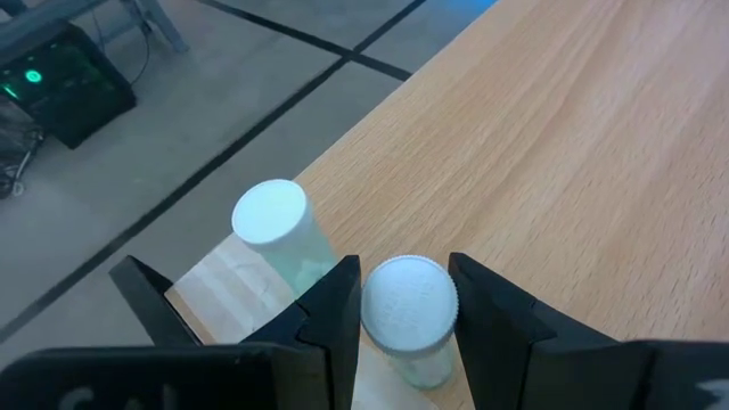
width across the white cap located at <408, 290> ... 23 mm
